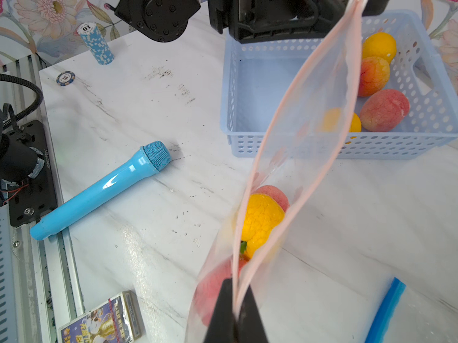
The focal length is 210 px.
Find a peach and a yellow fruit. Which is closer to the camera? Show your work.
Peach: pixel (386, 108), depth ≈ 32.8 cm
Yellow fruit: pixel (379, 46), depth ≈ 36.9 cm
Compare the depths: 32.8 < 36.9
Closer: peach
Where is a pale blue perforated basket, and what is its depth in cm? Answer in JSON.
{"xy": [424, 80], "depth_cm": 34.4}
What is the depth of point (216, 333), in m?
0.065
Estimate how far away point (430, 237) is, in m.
0.300
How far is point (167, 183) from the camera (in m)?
0.357
